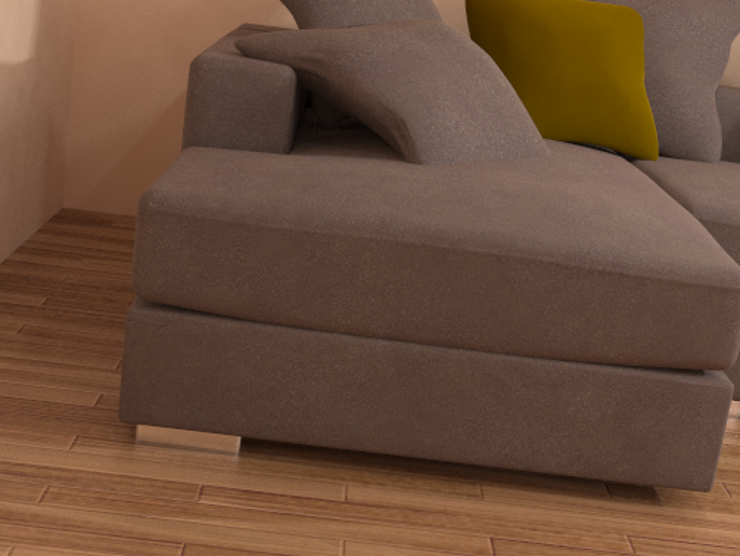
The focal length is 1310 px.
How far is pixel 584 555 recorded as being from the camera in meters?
2.52

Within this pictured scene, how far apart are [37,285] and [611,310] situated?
71.9 inches

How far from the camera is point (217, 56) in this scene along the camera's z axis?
321 cm

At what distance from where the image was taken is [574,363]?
270cm

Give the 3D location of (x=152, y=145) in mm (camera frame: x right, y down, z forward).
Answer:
(-778, -475, 4682)

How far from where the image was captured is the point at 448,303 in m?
2.65

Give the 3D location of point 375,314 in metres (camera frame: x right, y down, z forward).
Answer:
(0.01, 0.07, 2.66)

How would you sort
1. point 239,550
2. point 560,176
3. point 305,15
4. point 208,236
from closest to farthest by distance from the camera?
point 239,550, point 208,236, point 560,176, point 305,15

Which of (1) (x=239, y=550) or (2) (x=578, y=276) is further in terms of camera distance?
(2) (x=578, y=276)

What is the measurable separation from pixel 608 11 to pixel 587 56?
0.76 ft

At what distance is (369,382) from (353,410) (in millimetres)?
70

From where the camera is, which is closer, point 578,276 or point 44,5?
point 578,276

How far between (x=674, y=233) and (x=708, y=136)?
50.6 inches

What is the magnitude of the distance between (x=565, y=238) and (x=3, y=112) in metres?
1.86

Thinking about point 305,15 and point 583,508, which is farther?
point 305,15

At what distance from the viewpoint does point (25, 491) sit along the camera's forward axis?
2.47 metres

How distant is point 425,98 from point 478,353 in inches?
29.5

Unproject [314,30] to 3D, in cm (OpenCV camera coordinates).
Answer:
(-14, -63, 332)

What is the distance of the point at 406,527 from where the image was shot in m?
2.54

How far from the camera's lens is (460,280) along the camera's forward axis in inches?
104

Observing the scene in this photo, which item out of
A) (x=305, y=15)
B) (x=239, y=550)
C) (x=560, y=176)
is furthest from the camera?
(x=305, y=15)

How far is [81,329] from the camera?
3436 mm

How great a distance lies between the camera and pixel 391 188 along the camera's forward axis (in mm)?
2809
